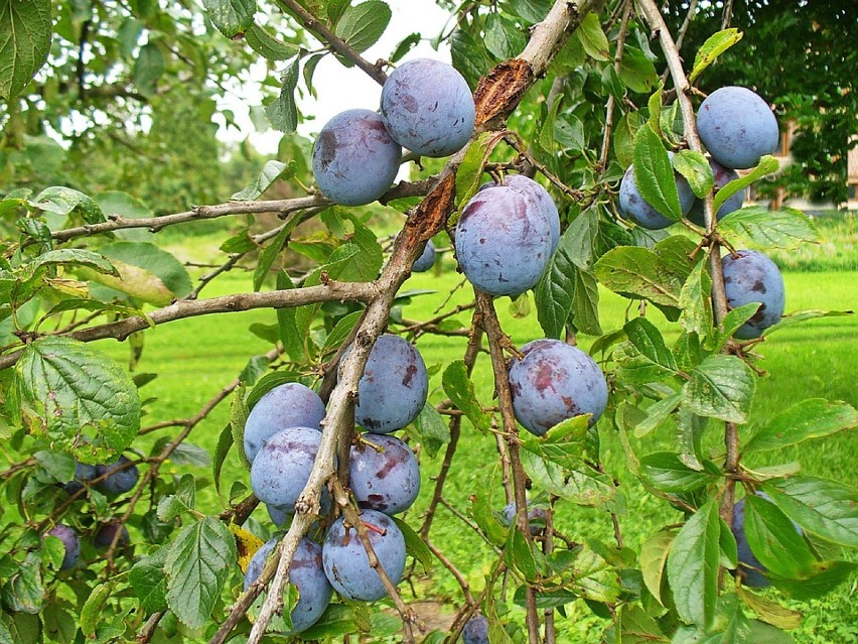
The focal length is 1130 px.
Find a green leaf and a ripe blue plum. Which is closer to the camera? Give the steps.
Green leaf: at (696, 566), depth ≈ 38.5 cm
Ripe blue plum: at (504, 241), depth ≈ 43.0 cm
Compare the depths: 38.5 < 43.0
Closer to the camera: green leaf
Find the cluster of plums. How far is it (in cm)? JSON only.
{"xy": [369, 478], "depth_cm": 43.6}
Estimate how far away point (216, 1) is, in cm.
43.4
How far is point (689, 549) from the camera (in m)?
0.387
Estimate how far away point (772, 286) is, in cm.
45.5
